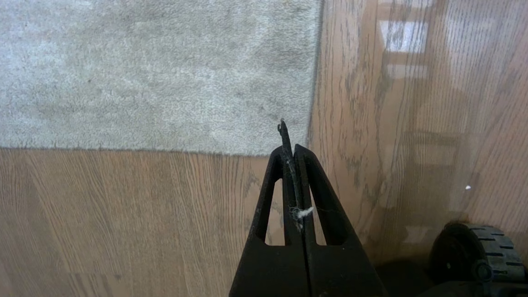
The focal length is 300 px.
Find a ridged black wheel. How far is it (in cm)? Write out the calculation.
Pixel: (469, 242)
Edge pixels: (430, 252), (516, 252)
Apparent size = 516 - 430 = 86 px
Actual size ~ 13.4 cm
Depth = focal length * actual size / apparent size = 300 * 13.4 / 86 = 46.7 cm
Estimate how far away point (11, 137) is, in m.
0.504
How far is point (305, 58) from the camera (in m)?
0.421
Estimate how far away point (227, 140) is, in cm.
46.6
